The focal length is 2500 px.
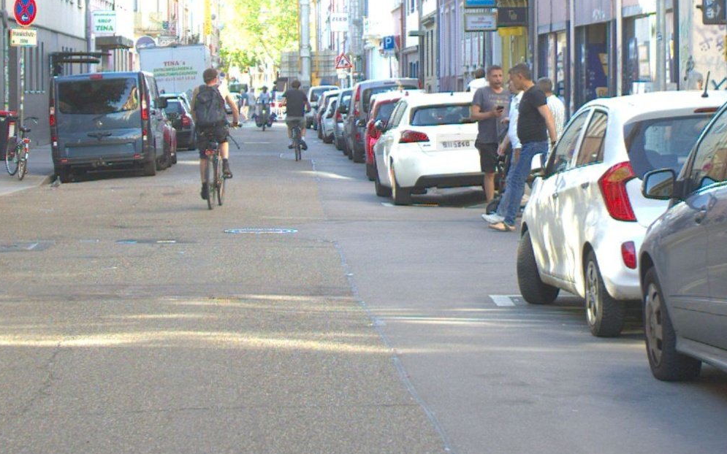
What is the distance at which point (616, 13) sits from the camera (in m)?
41.5

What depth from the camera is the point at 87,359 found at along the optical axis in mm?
14035

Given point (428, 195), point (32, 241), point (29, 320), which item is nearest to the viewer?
point (29, 320)

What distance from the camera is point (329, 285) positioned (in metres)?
19.4

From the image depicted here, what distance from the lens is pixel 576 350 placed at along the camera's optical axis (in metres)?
14.8

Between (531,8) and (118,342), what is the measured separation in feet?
123

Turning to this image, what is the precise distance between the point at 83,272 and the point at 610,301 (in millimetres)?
6505

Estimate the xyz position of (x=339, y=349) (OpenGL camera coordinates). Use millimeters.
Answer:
(-143, -714, -14699)

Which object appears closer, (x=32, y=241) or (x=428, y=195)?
(x=32, y=241)

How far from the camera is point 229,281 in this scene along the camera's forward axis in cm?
1969

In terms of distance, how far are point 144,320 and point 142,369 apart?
115 inches

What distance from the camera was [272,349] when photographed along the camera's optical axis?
14578 mm

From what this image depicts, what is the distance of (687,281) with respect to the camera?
12.7m

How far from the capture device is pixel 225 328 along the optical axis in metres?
15.8

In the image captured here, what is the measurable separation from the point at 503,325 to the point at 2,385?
14.1 ft

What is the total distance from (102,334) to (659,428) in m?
4.92

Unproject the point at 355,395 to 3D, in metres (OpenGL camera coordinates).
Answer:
(-0.04, -0.84, -12.52)

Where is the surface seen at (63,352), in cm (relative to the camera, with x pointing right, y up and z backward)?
(-173, -72, -1446)

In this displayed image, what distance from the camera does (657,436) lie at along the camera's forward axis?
1117 centimetres

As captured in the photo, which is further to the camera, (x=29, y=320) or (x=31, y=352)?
(x=29, y=320)

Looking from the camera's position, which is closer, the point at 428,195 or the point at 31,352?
the point at 31,352

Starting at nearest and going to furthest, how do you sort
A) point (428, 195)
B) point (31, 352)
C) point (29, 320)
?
point (31, 352) < point (29, 320) < point (428, 195)

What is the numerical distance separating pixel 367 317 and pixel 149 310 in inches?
60.9
